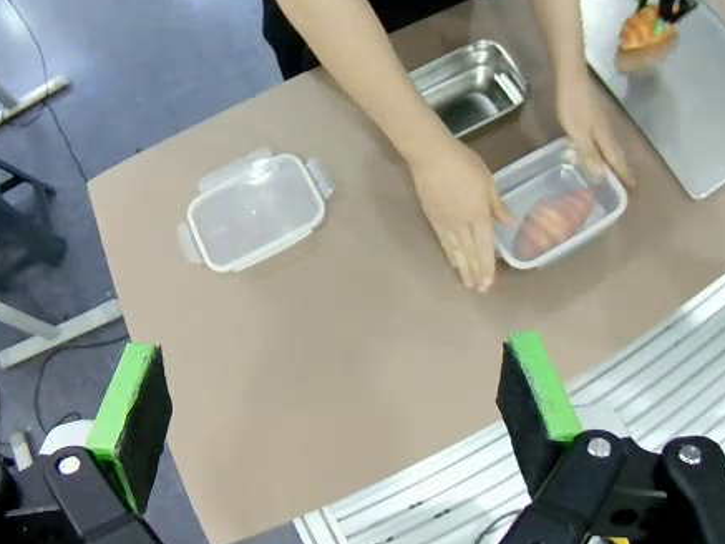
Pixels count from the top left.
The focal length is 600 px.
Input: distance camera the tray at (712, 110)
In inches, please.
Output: About 32.2 inches
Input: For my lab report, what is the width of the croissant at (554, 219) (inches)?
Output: About 2.4 inches
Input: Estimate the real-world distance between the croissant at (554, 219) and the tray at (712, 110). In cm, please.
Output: About 36.2 centimeters
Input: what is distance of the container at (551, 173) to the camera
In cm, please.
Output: About 81.3 centimeters
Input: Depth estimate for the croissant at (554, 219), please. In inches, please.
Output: About 29.2 inches
